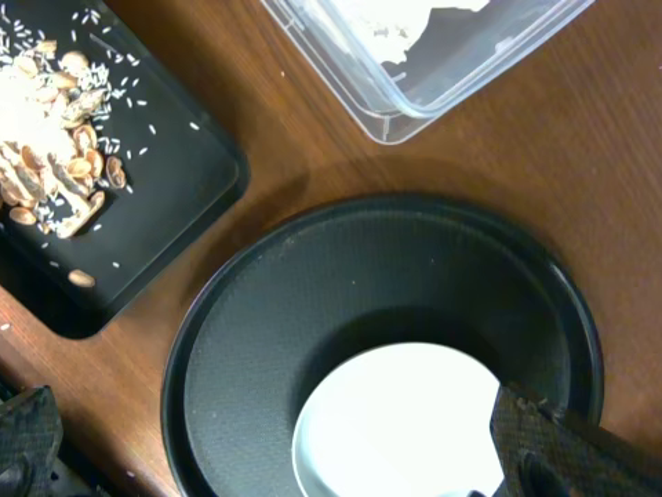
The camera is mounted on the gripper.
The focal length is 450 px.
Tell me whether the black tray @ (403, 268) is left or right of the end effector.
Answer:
Right.
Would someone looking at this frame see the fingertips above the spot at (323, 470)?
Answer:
Yes.
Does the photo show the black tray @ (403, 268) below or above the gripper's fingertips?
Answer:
Above.
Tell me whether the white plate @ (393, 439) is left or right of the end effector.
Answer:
Right.
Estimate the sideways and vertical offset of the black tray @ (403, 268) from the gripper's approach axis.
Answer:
Right: 0.099 metres, then down: 0.100 metres.
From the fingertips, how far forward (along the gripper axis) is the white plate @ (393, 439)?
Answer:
0.203 metres.
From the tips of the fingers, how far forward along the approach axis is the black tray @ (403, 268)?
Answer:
0.245 metres.
